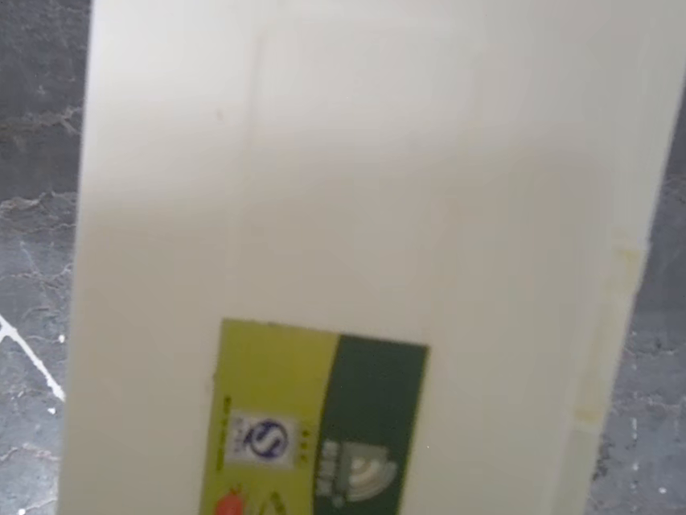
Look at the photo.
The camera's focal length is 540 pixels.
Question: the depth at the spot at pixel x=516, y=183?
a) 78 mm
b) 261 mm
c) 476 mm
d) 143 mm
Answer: a)

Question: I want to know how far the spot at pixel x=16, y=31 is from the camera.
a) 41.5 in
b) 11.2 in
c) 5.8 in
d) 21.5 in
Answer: c)

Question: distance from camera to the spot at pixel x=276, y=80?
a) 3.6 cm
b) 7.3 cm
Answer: b)

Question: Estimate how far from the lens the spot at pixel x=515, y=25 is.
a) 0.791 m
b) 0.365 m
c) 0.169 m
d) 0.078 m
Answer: d)

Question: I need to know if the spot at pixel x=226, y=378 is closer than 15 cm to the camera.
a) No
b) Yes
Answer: b)

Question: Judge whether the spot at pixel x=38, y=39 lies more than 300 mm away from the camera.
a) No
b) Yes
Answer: a)

